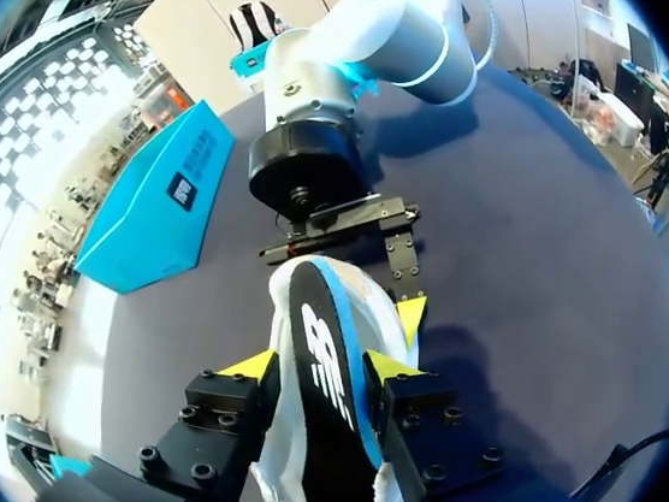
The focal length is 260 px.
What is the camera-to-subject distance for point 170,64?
1.538 metres

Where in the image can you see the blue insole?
[326,376]

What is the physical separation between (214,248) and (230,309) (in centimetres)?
11.8

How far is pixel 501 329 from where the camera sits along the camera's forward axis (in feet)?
0.558

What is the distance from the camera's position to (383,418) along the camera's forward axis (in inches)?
2.90

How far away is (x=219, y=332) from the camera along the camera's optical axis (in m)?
0.273

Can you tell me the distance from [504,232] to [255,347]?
0.278m

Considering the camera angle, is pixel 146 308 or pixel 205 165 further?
pixel 205 165

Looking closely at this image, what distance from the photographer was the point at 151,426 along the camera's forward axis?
22.9cm

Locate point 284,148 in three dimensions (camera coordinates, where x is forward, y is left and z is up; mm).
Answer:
(132, 27, 57)

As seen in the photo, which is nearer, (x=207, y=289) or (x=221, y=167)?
(x=207, y=289)

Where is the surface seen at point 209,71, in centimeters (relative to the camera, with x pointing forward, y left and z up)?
(167.9, 110.1, 164.2)

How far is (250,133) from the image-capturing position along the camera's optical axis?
1.752ft

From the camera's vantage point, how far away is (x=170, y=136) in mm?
495

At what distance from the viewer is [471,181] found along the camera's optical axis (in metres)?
0.250

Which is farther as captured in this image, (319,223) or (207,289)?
(207,289)

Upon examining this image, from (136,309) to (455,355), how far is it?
0.517 meters

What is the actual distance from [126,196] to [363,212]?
645 mm
